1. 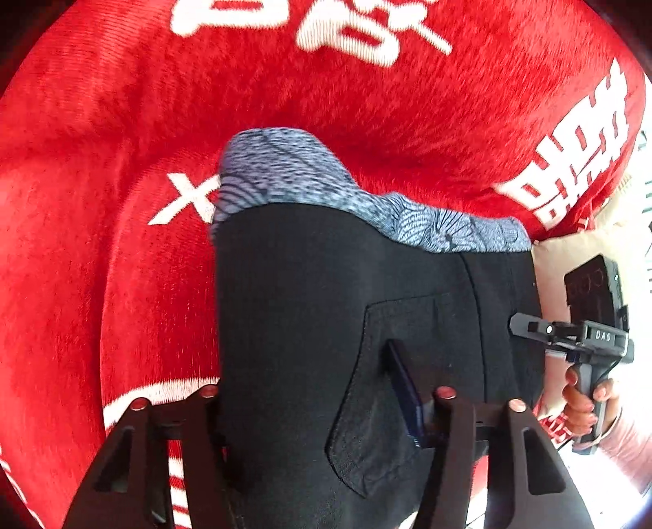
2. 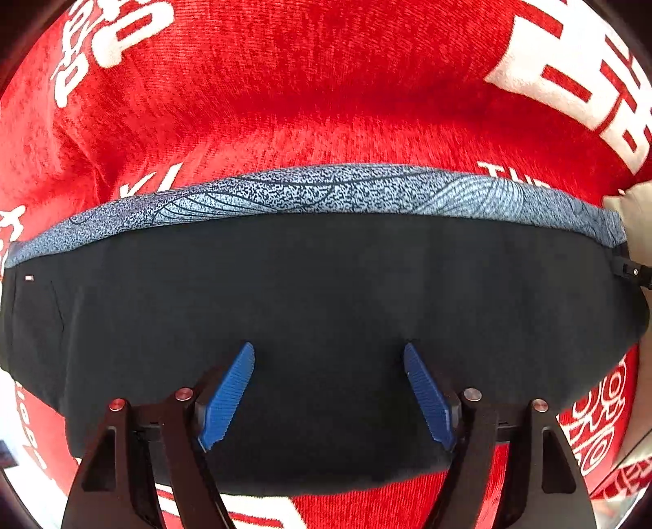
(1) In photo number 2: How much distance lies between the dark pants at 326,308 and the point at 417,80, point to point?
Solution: I'd say 13.9 cm.
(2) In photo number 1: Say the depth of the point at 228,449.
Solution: Close to 6.9 cm.
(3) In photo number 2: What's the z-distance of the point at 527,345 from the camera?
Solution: It's roughly 10.8 cm from the lens.
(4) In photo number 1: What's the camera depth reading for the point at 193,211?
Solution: That's 16.5 cm.
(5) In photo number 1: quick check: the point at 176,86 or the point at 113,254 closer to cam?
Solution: The point at 176,86, I think.
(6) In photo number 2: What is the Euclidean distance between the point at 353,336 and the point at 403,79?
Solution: Best guess: 14.3 cm.
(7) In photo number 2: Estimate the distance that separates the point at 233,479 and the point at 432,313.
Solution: approx 13.9 cm
